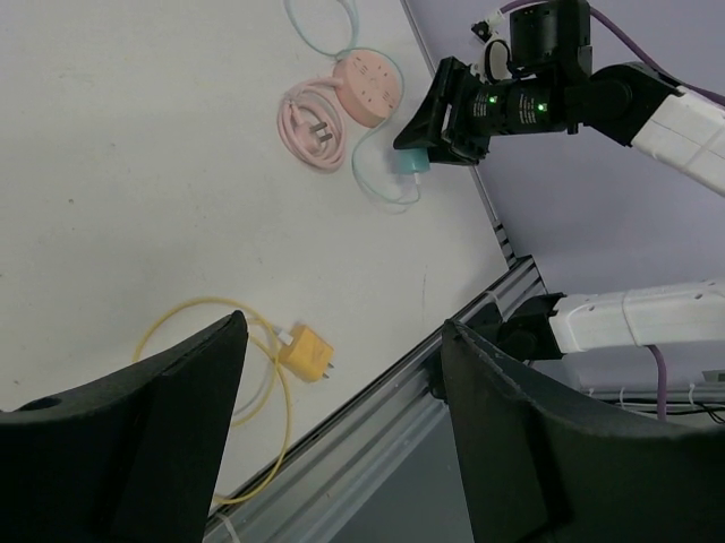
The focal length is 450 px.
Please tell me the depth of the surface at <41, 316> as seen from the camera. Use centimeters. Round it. ~32 centimeters
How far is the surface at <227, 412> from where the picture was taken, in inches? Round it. ~5 inches
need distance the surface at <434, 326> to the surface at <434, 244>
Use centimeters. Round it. ~12 centimeters
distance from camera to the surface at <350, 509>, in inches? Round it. ~18 inches
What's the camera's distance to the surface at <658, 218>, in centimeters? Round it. ~68 centimeters
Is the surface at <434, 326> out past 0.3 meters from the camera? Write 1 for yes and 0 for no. 1
